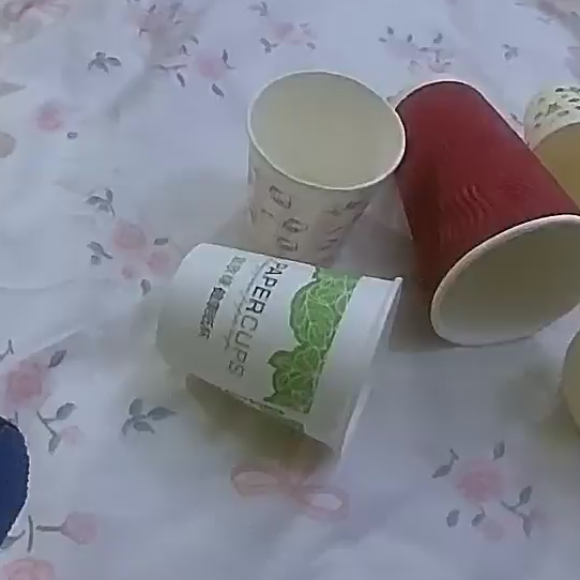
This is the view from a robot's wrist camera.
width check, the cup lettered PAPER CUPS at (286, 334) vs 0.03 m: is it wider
yep

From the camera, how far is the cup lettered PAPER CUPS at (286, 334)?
23.2 cm

